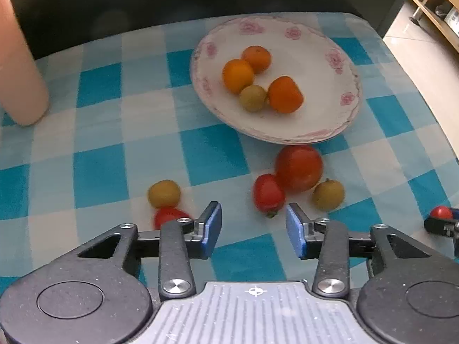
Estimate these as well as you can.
How far does the blue-checked cloth @ (126, 122) lie from the point of view of this shot? Report lengths in centimetres. Round it.

24 centimeters

What is the distance between the camera and the yellow fruit @ (163, 193)? Report lengths in centimetres. Round it.

20 centimeters

From where this photo was taken, how far away is the red tomato @ (268, 196)? Report lengths in centimetres. Round it.

21 centimeters

